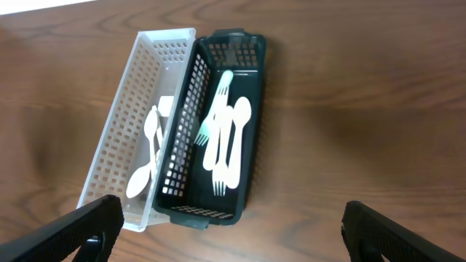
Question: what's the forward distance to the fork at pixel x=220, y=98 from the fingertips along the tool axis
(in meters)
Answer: About 0.344 m

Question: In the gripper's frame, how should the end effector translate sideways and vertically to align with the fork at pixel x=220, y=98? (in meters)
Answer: Left by 0.020 m, down by 0.056 m

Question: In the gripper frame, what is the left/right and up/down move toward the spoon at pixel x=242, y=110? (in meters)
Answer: Right by 0.018 m, down by 0.070 m

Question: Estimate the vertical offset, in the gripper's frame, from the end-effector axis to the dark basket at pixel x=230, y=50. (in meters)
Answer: Up by 0.026 m

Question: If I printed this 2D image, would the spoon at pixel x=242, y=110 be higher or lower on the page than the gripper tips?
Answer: Higher

